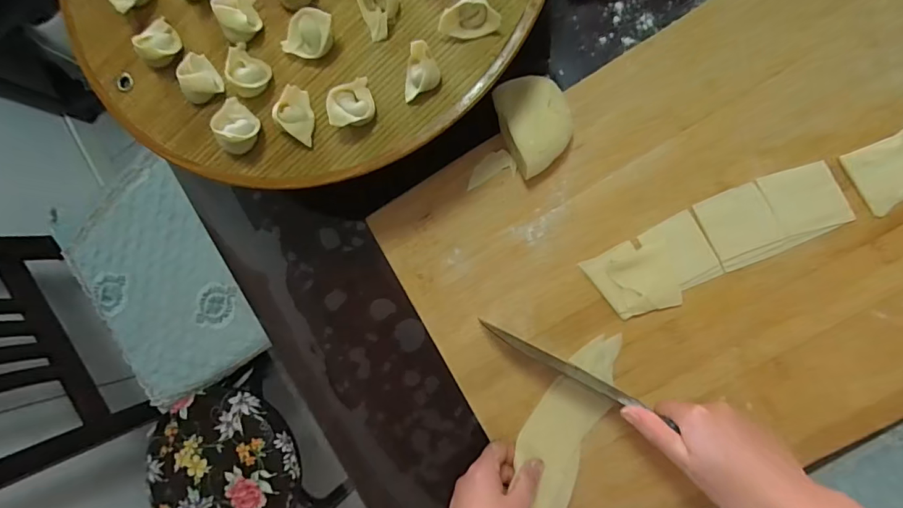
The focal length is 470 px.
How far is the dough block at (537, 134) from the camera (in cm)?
44.7
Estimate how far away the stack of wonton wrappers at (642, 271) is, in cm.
44.2
